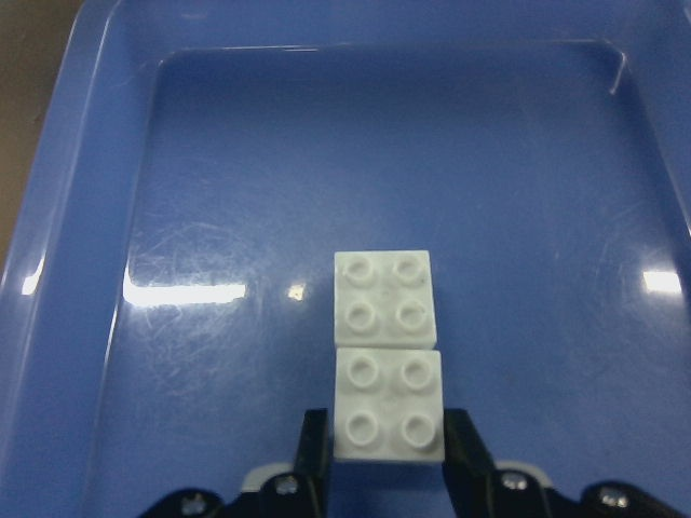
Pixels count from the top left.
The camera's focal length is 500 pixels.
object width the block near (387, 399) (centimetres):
3.2
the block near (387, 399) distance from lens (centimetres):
14.8
